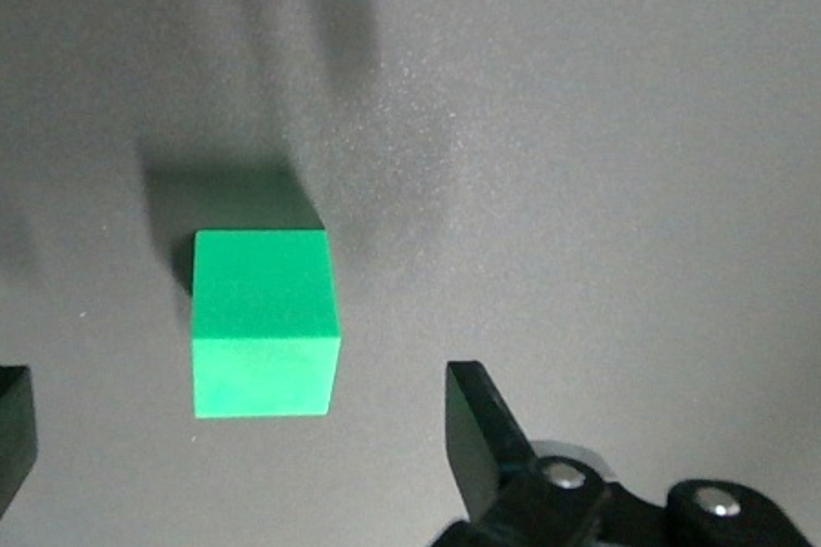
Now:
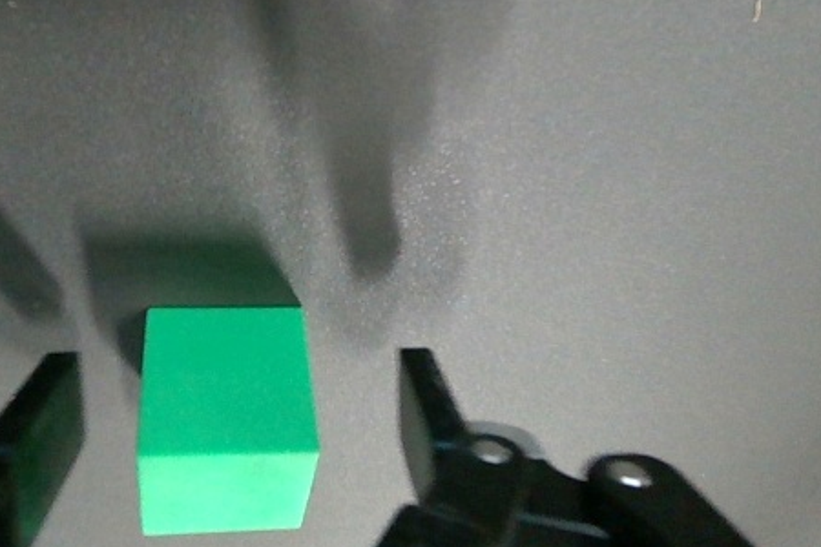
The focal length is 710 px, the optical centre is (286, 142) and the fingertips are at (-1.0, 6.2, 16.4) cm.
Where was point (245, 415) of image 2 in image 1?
[279, 310]
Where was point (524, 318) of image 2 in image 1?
[517, 240]
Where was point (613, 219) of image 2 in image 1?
[589, 149]
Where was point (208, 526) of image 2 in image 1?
[249, 408]
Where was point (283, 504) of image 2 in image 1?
[312, 385]
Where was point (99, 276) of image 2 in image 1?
[157, 201]
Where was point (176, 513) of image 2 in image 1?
[222, 393]
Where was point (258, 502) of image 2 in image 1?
[290, 384]
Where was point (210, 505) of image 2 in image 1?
[251, 387]
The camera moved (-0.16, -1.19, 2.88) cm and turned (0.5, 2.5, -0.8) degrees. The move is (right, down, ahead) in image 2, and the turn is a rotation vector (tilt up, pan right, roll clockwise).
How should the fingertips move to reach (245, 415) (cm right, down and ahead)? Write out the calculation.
In image 1: (279, 310)
Lens distortion: small
With the camera's turn undone = (279, 310) rotated by (-0.5, -2.5, 0.8) degrees = (246, 316)
Shift in y = 316 − 415 = -99 px
Pixels from centre = 316 − 142 = 174 px
Depth = (focal length × move down − pixels from centre × move ahead) / shift = (710 × (-1.19) − 174 × 2.88) / (-99) = (-844.9 − 501.12) / (-99) = -1346.02 / (-99) = 13.6 cm
Right of the camera = (x − centre x) × depth / focal length = (245 − 286) × 13.6 / 710 = -0.8 cm
Down from the camera = (y − centre y) × depth / focal length = (415 − 142) × 13.6 / 710 = 5.2 cm
From the fingertips = (right, down, depth) − fingertips = (-0.8, 5.2, 13.6) − (-1.0, 6.2, 16.4) = (0.2, -1.0, -2.8) cm
If I closed now, would that point be between the fingertips? maybe
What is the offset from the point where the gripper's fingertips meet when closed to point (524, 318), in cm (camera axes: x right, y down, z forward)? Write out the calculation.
In image 1: (517, 240)
Lens distortion: small
With the camera's turn undone = (517, 240) rotated by (-0.5, -2.5, 0.8) degrees = (482, 248)
Shift in y = 248 − 318 = -70 px
Pixels from centre = 248 − 142 = 106 px
Depth = (focal length × move down − pixels from centre × move ahead) / shift = (710 × (-1.19) − 106 × 2.88) / (-70) = (-844.9 − 305.28) / (-70) = -1150.18 / (-70) = 16.4 cm
Right of the camera = (x − centre x) × depth / focal length = (524 − 286) × 16.4 / 710 = 5.5 cm
Down from the camera = (y − centre y) × depth / focal length = (318 − 142) × 16.4 / 710 = 4.1 cm
From the fingertips = (right, down, depth) − fingertips = (5.5, 4.1, 16.4) − (-1.0, 6.2, 16.4) = (6.5, -2.1, 0.0) cm
If I closed now, would that point be between the fingertips? no
